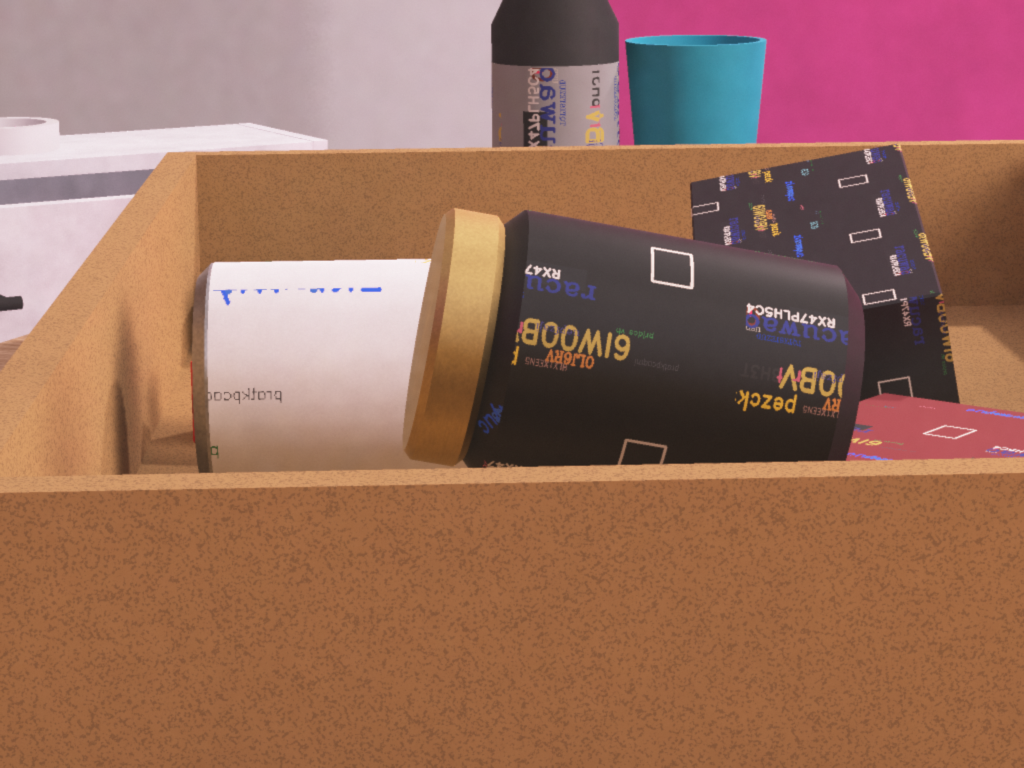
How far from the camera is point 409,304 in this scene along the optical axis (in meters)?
0.780

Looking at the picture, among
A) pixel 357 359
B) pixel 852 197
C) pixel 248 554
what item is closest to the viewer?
pixel 248 554

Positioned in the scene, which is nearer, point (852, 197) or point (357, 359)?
point (357, 359)

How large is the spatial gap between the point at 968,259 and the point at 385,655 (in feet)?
2.097

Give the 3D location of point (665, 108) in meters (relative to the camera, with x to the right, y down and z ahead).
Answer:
(0.072, -0.129, 1.189)

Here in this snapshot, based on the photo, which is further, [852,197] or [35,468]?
[852,197]

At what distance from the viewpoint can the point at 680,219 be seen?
43.92 inches

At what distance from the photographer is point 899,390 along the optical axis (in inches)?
33.30

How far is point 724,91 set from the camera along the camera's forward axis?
1.185 metres

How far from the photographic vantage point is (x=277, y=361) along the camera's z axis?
0.772 meters

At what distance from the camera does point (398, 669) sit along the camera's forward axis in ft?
1.770

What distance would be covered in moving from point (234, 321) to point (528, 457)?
180mm

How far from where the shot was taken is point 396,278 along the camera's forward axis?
0.789 metres

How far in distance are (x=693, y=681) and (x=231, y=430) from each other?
0.878 ft

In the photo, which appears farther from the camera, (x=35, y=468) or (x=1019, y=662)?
(x=35, y=468)

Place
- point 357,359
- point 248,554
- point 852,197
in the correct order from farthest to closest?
point 852,197 → point 357,359 → point 248,554

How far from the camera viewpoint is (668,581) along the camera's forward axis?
538 millimetres

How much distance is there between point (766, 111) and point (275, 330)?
801 millimetres

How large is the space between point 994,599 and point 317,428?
286 millimetres

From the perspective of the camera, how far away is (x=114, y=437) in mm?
780

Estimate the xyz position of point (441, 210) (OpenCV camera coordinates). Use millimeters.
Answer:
(-31, -76, 1110)

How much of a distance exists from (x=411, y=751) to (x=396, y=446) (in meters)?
0.244

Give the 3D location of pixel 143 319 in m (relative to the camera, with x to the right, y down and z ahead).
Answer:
(-0.126, -0.022, 0.872)
